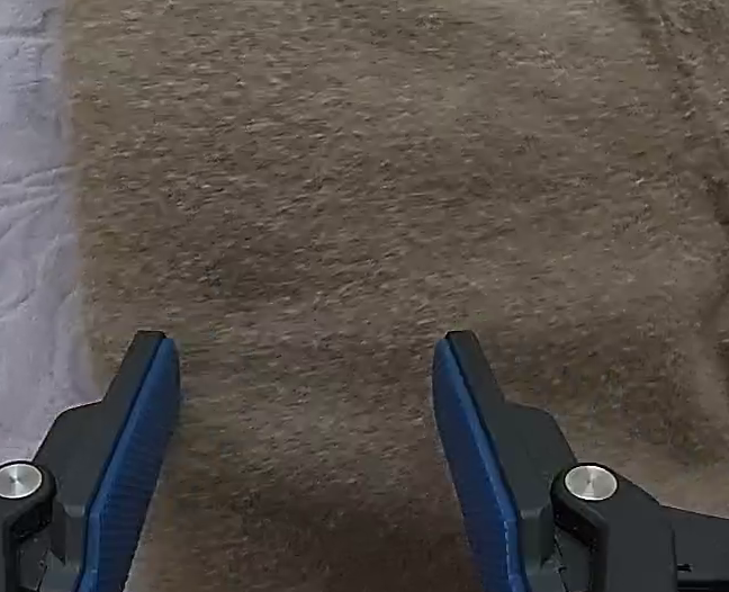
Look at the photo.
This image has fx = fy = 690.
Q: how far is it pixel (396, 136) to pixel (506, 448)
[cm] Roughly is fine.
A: 8
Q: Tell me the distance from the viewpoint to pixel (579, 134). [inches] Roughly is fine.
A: 7
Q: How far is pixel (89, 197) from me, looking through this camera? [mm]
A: 137
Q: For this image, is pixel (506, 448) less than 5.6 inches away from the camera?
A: Yep.
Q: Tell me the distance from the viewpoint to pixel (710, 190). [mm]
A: 184
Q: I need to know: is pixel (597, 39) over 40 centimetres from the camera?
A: Nope.
